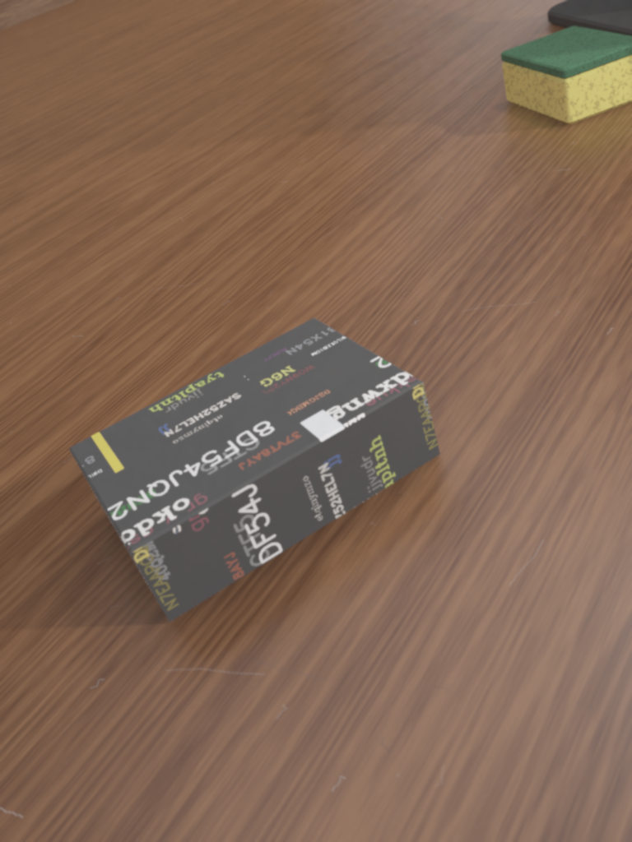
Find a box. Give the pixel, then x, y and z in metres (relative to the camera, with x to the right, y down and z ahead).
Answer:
(255, 459), at (-0.018, 0.012, 0.245)

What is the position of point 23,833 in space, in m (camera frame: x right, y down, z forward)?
(-0.072, 0.102, 0.200)

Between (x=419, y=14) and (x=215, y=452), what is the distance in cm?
80.6

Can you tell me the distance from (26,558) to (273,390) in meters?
0.109

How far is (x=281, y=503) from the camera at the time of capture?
24.7cm

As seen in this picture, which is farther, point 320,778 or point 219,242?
point 219,242

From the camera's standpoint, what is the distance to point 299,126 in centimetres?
65.8

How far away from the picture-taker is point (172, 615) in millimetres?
243

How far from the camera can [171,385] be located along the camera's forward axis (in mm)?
364

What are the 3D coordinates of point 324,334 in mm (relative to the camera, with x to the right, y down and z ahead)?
(3, -32, 297)

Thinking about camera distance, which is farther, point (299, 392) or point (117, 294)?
point (117, 294)

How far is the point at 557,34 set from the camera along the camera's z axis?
0.539 m

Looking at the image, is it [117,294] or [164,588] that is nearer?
[164,588]

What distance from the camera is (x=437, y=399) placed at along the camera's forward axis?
29.9 cm

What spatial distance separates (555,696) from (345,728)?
51mm

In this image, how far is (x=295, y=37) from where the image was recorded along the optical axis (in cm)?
99.4

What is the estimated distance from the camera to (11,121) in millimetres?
1070
